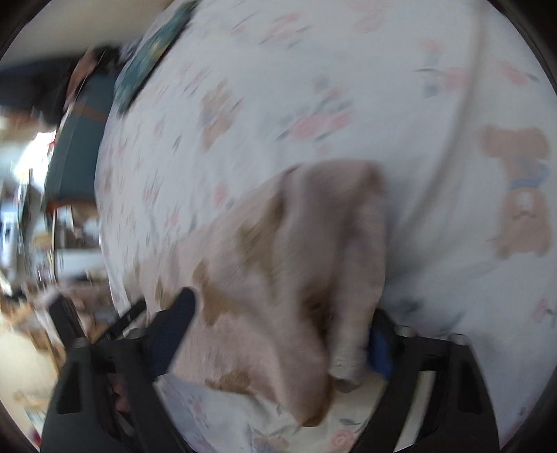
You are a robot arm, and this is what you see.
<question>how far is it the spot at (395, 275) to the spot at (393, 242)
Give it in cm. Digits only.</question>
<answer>1.5</answer>
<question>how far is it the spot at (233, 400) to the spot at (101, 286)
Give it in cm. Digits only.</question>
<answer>161.6</answer>
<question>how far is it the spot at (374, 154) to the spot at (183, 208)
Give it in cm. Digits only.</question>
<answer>17.3</answer>
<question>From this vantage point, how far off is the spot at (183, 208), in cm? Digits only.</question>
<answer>19.7</answer>
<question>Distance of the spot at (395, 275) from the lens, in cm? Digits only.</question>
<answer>8.5</answer>
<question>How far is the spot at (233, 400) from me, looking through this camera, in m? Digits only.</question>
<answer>0.153</answer>
